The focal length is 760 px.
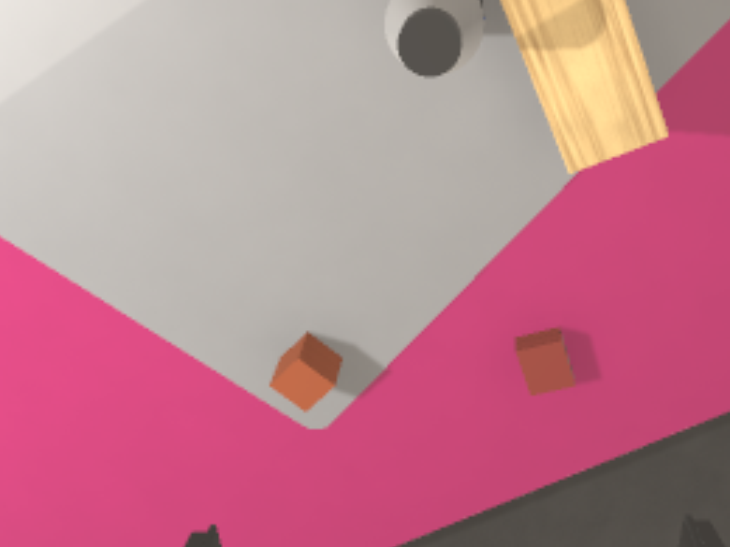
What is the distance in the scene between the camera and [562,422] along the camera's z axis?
2.071 ft

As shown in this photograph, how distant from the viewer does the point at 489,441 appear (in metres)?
0.65

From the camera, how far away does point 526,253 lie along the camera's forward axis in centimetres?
55.8

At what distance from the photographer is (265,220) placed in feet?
1.88

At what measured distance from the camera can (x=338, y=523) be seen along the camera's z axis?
0.72 metres

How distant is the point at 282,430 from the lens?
2.211 feet
